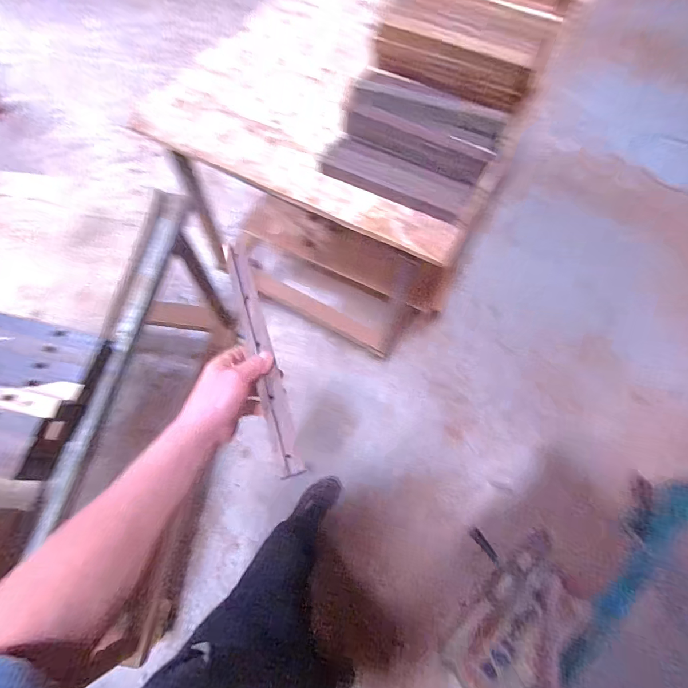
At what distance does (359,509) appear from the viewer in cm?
127.4

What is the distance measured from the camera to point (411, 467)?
1292 millimetres

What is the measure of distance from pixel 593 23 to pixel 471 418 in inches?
81.25

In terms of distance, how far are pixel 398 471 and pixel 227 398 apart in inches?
40.07

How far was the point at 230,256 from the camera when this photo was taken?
1459 mm

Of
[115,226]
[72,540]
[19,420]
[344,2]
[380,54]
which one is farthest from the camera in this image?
[344,2]

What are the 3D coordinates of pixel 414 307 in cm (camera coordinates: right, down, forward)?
(24.9, -12.8, 132.5)

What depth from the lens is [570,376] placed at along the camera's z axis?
57.91 inches

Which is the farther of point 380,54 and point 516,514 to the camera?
point 516,514

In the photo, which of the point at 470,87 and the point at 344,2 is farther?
the point at 344,2

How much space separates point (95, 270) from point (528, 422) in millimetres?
1394

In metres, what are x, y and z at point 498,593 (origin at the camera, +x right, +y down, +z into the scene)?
(0.420, 0.679, 1.024)

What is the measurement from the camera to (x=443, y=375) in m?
1.393

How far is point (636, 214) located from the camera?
1.771 metres

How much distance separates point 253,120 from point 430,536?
1.271 meters

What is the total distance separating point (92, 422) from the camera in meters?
0.633

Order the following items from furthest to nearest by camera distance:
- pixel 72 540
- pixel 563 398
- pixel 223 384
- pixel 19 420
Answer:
pixel 563 398 > pixel 19 420 > pixel 223 384 > pixel 72 540

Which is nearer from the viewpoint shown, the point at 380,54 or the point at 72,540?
the point at 72,540

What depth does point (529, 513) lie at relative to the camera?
1.201 meters

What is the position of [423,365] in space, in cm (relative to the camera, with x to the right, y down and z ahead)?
(29.4, 8.0, 139.4)

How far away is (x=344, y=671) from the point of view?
3.492ft

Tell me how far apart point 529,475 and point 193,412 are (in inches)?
51.32

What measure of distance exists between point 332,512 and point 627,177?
199.3 cm
